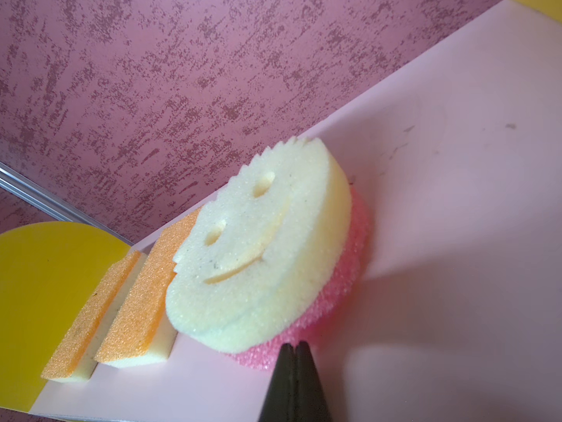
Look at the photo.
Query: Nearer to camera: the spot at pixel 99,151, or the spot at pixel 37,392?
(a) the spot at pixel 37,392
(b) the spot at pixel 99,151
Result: a
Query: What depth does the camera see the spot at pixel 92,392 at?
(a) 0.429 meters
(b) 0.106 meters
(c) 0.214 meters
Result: c
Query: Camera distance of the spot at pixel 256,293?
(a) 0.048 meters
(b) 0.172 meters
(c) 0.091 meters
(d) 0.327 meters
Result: c
